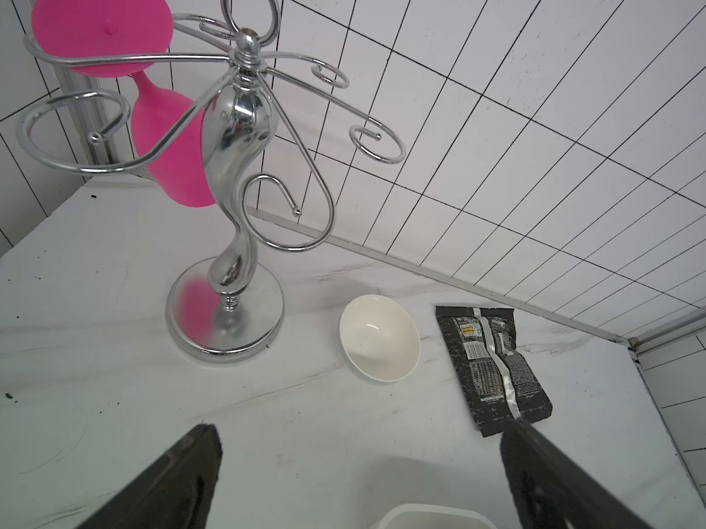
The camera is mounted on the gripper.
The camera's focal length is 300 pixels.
Checking alignment with the small white bowl at (x=380, y=338): does the arm go left or right? -> right
After a 140 millimetres push forward along its pointing axis, is the end effector still shy of the small white bowl at (x=380, y=338)? Return a boolean. -> true
